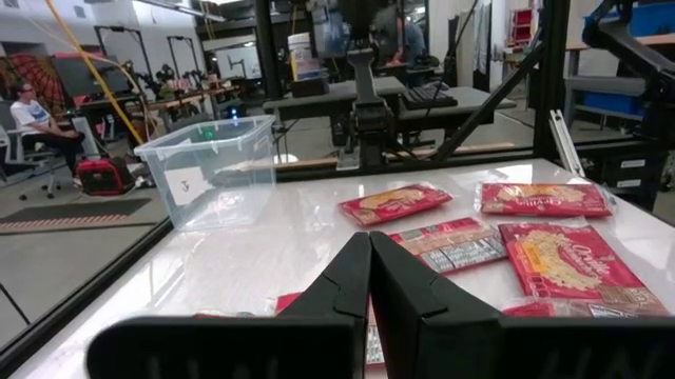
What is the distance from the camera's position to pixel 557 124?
0.657m

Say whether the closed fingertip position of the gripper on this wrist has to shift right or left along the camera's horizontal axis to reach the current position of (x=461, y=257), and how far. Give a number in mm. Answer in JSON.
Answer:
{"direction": "right", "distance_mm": 129}

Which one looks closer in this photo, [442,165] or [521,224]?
[521,224]

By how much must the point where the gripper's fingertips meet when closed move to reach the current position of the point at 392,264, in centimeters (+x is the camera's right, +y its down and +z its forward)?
(0.2, -0.2, -2.8)

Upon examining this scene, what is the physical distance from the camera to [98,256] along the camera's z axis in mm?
2344

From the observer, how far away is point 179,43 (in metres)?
4.682

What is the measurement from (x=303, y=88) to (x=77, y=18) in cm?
499.7

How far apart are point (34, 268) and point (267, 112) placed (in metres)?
2.329

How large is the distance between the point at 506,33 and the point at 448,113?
519.1cm

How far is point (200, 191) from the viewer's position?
0.540 meters

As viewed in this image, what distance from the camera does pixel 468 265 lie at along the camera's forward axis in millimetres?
385

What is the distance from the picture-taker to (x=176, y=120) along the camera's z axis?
4.302 meters

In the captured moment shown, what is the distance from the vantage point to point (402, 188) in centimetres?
60.5

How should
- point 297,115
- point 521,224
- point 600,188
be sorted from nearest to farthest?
point 521,224
point 600,188
point 297,115

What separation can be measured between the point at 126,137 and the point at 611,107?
4.717m

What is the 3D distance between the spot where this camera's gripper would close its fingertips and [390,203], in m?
0.446

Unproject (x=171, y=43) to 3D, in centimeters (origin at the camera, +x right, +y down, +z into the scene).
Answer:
(-233.5, -207.1, 468.2)

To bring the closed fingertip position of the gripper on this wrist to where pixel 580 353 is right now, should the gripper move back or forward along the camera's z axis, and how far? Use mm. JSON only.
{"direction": "back", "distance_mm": 74}

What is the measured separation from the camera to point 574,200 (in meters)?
0.476

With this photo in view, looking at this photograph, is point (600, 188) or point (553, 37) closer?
point (600, 188)

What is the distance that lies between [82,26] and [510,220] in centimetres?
575.3

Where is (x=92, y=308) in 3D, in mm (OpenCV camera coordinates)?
(-291, 136, 396)

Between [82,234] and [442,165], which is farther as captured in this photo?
[82,234]

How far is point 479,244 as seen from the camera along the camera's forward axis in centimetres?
41.2

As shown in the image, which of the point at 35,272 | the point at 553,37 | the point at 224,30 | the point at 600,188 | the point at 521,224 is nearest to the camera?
the point at 521,224

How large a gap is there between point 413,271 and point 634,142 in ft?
2.756

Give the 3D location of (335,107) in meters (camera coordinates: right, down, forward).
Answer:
(-0.013, -0.262, 1.048)
